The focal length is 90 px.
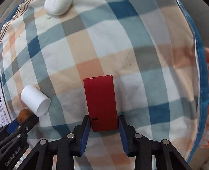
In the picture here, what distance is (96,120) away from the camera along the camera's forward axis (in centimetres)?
9.9

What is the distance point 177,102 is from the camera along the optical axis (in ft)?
0.316

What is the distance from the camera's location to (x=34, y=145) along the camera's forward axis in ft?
0.461

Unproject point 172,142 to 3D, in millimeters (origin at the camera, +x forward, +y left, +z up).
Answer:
(102, -112, -90)

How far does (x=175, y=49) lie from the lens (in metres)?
0.076

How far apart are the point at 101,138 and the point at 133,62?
4.31 inches

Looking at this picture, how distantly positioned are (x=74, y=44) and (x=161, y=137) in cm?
17.5

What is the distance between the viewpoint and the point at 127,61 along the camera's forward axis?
0.103 m

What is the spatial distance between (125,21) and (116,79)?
2.94 inches

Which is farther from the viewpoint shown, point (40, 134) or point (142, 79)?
point (40, 134)

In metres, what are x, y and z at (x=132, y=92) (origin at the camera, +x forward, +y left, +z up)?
(0.106, -0.032, -0.008)

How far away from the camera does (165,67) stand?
0.096 m

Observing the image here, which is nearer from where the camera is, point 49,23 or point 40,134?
point 49,23

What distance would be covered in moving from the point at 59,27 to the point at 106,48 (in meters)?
0.077

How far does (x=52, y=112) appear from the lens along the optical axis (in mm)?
122

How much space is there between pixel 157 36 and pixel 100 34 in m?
0.068

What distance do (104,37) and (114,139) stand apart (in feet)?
0.441

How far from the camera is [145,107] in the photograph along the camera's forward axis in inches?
4.18

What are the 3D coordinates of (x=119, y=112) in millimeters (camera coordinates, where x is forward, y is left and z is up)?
(112, -18, -33)

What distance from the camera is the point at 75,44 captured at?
4.19 inches

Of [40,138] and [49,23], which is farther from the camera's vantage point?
[40,138]
